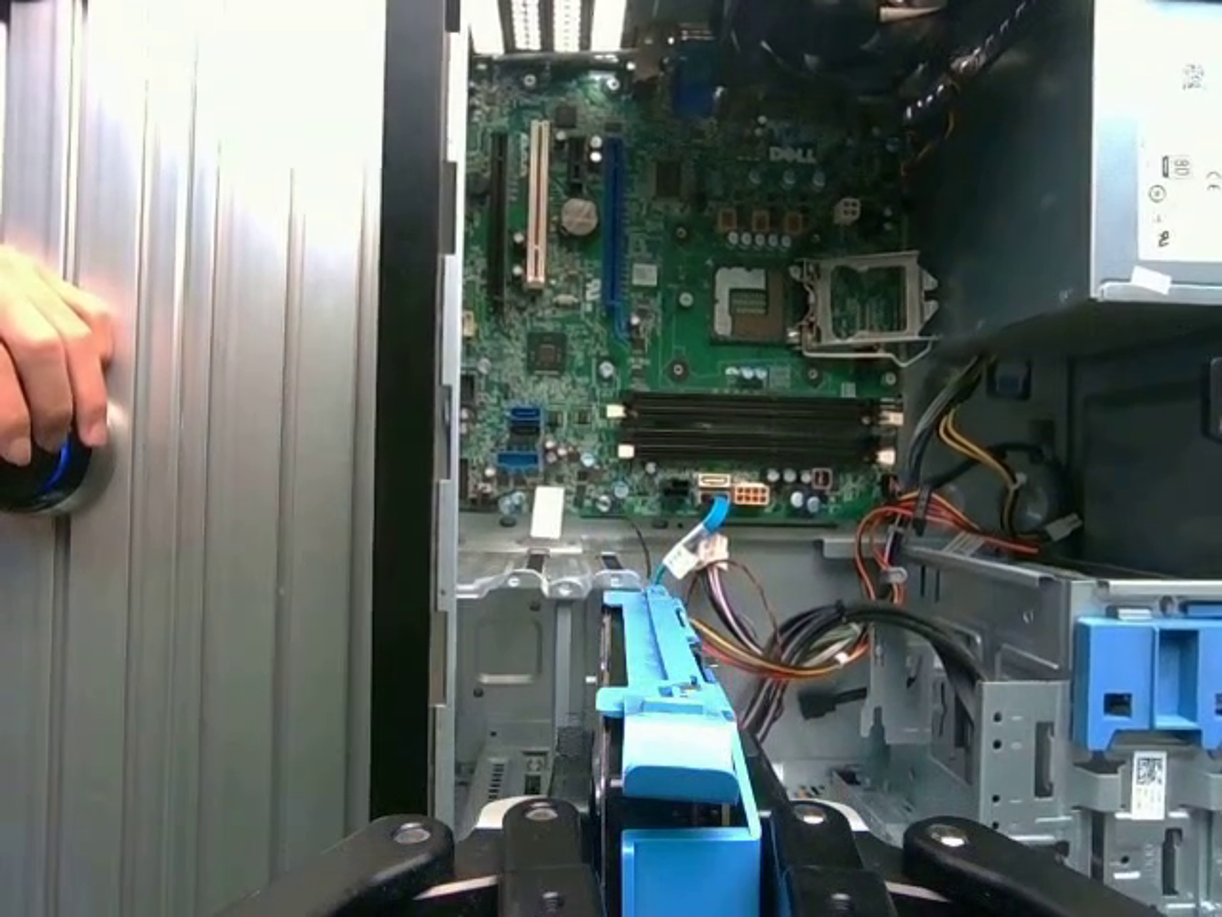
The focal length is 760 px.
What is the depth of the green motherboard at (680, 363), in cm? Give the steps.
Actual span ≈ 22.3 cm
Edges: (677, 517), (687, 112)
Apparent span = √((687 − 677)² + (517 − 112)²) = 405 px
Depth = focal length × actual span ÷ apparent span = 760 × 22.3 ÷ 405 = 41.8 cm
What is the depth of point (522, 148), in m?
0.408
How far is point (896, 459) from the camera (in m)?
0.423
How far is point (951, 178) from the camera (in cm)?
38.4
